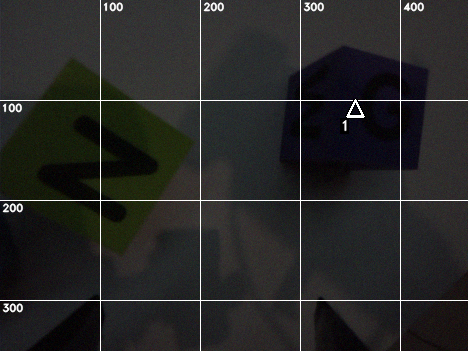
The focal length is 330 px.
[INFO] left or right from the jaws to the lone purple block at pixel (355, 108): right
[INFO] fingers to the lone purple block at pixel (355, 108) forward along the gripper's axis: 81 millimeters
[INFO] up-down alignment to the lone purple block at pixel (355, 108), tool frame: 33 millimeters up
